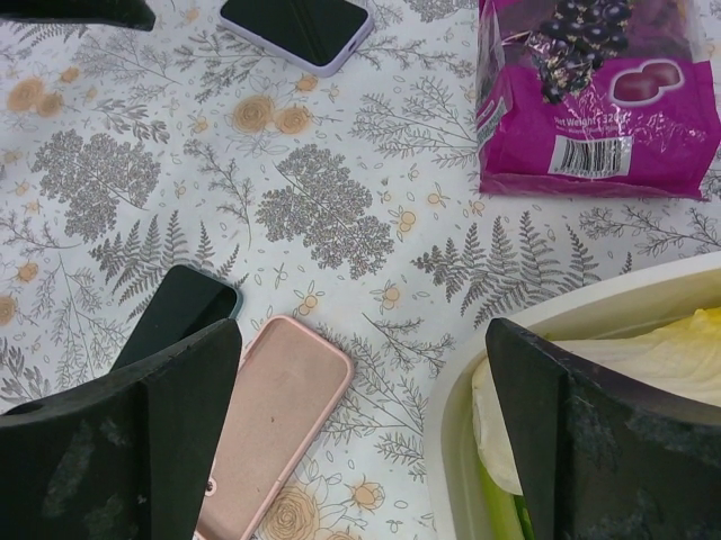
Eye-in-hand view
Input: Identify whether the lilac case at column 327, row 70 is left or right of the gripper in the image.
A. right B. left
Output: B
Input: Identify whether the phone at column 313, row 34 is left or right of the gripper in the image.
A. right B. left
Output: B
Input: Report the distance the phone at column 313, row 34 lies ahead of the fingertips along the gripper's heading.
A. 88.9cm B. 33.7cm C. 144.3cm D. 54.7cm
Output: B
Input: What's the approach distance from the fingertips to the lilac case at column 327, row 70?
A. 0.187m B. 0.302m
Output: B
